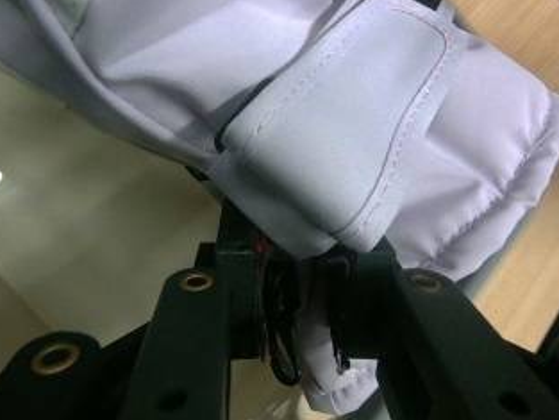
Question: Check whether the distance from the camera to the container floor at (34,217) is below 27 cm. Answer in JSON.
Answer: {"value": true}

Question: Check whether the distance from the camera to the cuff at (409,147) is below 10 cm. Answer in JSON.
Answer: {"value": true}

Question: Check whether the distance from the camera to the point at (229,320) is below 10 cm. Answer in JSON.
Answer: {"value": true}

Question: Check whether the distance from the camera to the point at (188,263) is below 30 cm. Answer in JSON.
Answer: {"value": true}

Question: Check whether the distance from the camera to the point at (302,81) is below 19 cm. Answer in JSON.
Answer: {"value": true}

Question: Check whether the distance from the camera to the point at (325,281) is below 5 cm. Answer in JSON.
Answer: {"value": false}

